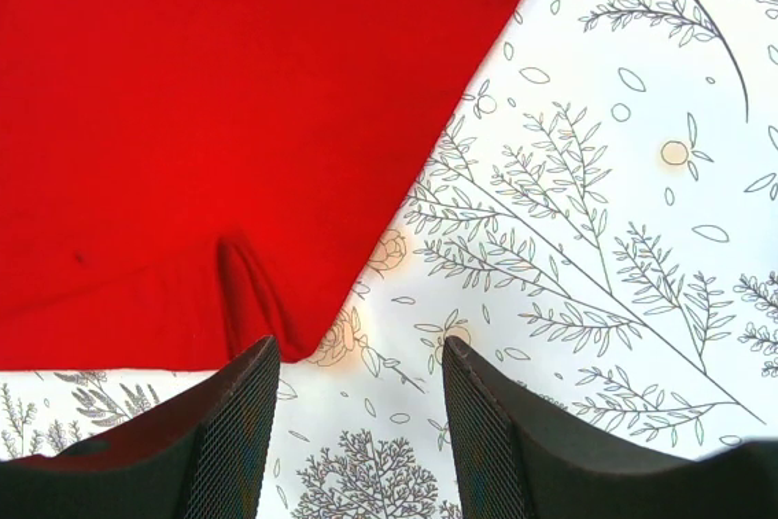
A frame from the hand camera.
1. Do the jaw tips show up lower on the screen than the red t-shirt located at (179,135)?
yes
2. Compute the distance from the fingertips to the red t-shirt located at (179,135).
12.8 centimetres
